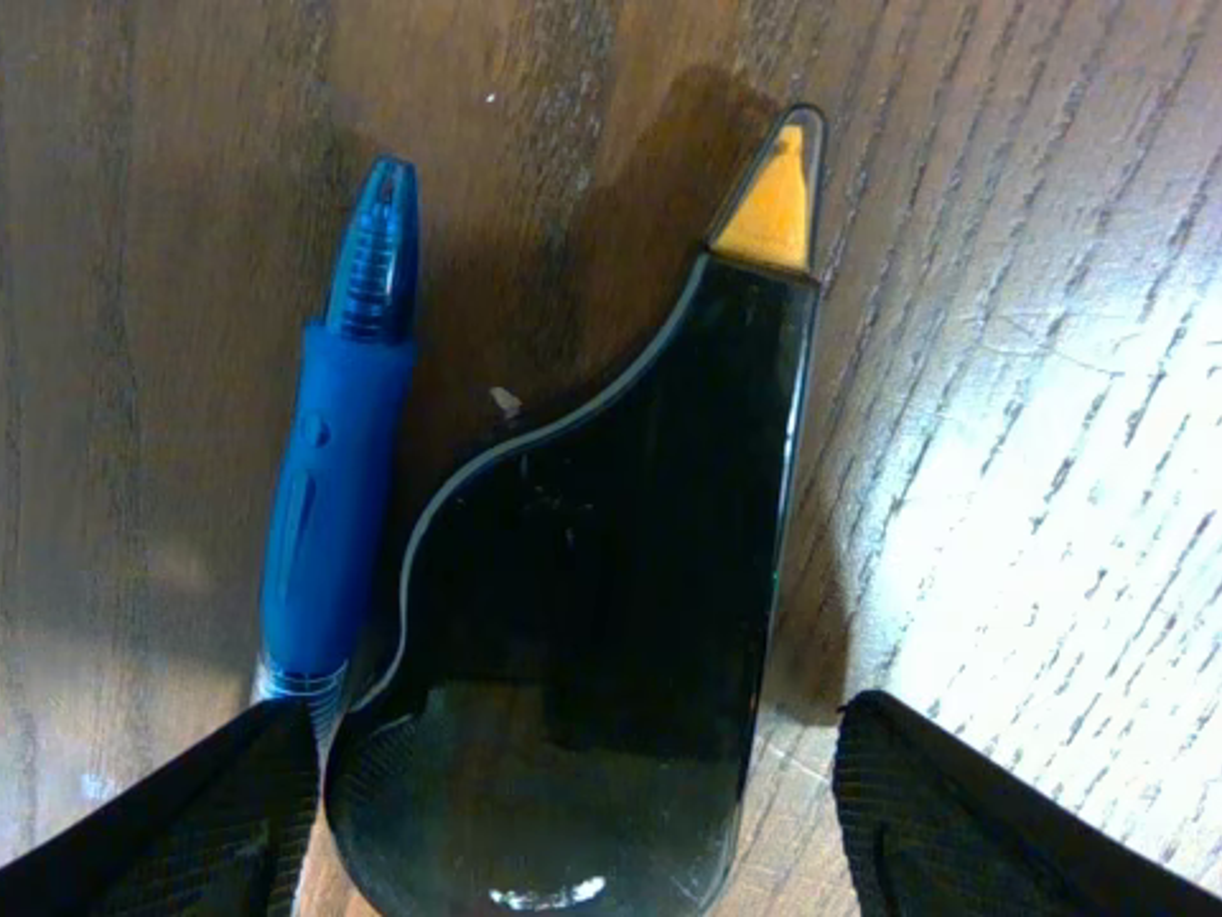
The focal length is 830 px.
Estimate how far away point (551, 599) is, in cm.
8.3
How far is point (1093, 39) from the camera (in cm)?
7.3
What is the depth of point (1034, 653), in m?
0.096
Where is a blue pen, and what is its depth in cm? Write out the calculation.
Position in the image: (357, 345)
Edge pixels: (297, 696), (391, 159)
Size in the image = sqrt((391 - 297)^2 + (696 - 159)^2) = 545 px
Physical size: about 6.0 cm
Depth = focal length * physical size / size in the image = 830 * 6.0 / 545 = 9.1 cm
